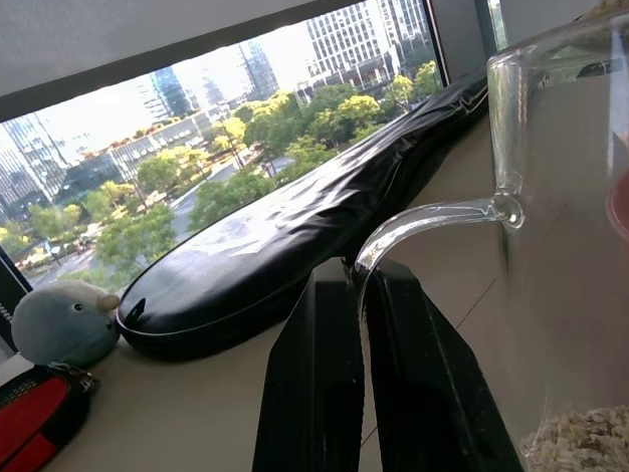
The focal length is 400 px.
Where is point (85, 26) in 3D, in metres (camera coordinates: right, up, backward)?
(-0.471, 0.433, -0.815)

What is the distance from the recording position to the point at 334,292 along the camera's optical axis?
0.250ft

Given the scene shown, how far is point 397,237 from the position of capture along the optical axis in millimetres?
94

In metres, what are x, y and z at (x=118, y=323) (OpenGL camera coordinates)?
(-0.186, -0.084, -0.377)

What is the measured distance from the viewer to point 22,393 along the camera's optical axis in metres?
0.33

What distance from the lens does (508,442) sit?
5.6 cm

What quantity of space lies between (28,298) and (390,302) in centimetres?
43.0

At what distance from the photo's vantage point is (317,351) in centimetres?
6.4

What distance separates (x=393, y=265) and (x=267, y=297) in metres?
0.24

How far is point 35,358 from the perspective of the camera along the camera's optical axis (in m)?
0.38

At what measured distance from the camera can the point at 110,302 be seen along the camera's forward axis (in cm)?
40.1

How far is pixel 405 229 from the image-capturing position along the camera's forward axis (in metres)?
0.10

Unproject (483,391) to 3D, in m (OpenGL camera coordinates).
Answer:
(0.026, -0.024, -0.061)

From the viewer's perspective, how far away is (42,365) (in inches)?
14.60

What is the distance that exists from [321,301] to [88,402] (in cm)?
33.1

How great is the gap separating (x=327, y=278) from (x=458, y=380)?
0.03m
